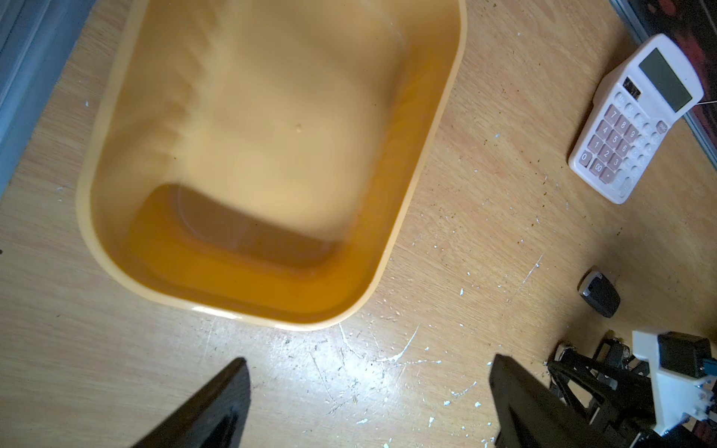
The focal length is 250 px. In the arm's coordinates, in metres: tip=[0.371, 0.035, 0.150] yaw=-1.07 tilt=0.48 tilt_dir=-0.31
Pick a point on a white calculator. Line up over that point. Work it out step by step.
White calculator: pixel (646, 94)
Spot straight below the gripper: (311, 264)
Error right in the image ≈ 0.391 m
Error up in the image ≈ 0.167 m
Image right, in the arm's axes = (cos(yaw), sin(yaw)) = (cos(-1.07), sin(-1.07)) = (0.480, -0.877)
Image up, in the arm's axes = (-sin(yaw), cos(yaw)) = (0.877, 0.480)
Move = error right × image right + error up × image up = 0.391 × (0.480, -0.877) + 0.167 × (0.877, 0.480) = (0.334, -0.263) m
New position = tip + move = (0.371, 0.035) + (0.334, -0.263) = (0.705, -0.228) m
Length of the move = √(0.334² + (-0.263)²) = 0.425 m
Lined up already (within 0.02 m)? 0.425 ≥ 0.02, so no
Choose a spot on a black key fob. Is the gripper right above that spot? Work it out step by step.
Black key fob: pixel (598, 293)
Spot straight below the gripper: (311, 264)
Error right in the image ≈ 0.391 m
Error up in the image ≈ -0.074 m
Image right, in the arm's axes = (cos(yaw), sin(yaw)) = (cos(-1.07), sin(-1.07)) = (0.480, -0.877)
Image up, in the arm's axes = (-sin(yaw), cos(yaw)) = (0.877, 0.480)
Move = error right × image right + error up × image up = 0.391 × (0.480, -0.877) + (-0.074) × (0.877, 0.480) = (0.123, -0.378) m
New position = tip + move = (0.371, 0.035) + (0.123, -0.378) = (0.494, -0.343) m
Length of the move = √(0.123² + (-0.378)²) = 0.398 m
Lined up (within 0.02 m)? 0.398 ≥ 0.02, so no
